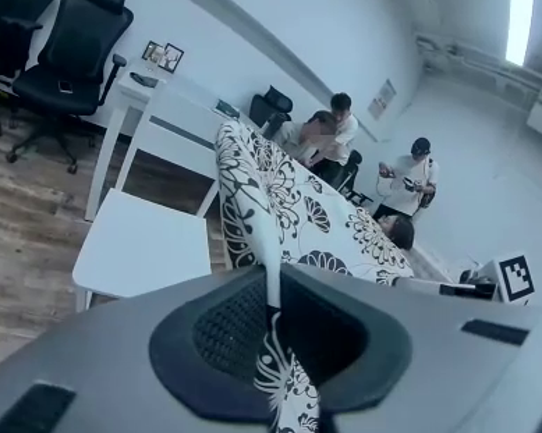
the spot at pixel (301,336) depth value: 0.10 meters
the spot at pixel (233,300) → the spot at pixel (258,300) length: 0.02 meters
the spot at pixel (250,258) z distance from camera: 0.11 meters
distance from camera to the spot at pixel (275,245): 0.11 meters
the spot at pixel (233,300) depth from viewpoint: 0.09 meters
